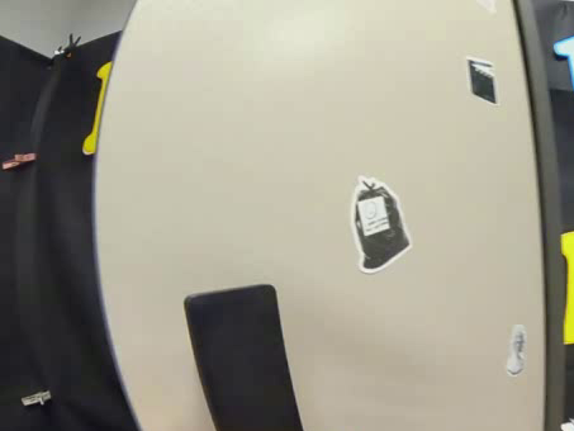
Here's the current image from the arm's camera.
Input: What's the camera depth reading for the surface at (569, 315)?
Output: Looks like 75.4 cm.
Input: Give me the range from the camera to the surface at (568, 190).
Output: 78.4 cm, roughly.
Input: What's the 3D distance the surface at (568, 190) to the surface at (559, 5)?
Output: Roughly 61.7 cm in a straight line.
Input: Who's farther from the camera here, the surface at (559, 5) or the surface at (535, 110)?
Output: The surface at (559, 5), it's more distant.
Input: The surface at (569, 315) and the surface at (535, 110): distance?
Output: Roughly 69.3 cm.
